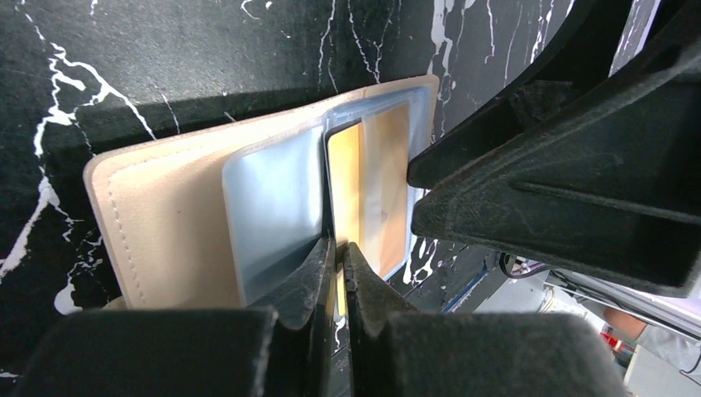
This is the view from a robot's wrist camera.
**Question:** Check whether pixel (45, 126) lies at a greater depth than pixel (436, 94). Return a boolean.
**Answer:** False

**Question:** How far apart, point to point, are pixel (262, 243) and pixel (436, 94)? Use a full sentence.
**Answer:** The Euclidean distance from pixel (262, 243) to pixel (436, 94) measures 4.8 inches.

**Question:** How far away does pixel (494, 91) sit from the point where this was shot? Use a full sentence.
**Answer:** Seen from the camera, pixel (494, 91) lies at a depth of 9.3 inches.

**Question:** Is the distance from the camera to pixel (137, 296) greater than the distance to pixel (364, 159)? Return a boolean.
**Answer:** False

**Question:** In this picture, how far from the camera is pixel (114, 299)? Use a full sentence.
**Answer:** Pixel (114, 299) appears at a camera distance of 4.2 inches.

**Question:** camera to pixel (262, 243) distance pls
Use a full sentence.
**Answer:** The z-distance from the camera to pixel (262, 243) is 4.9 inches.

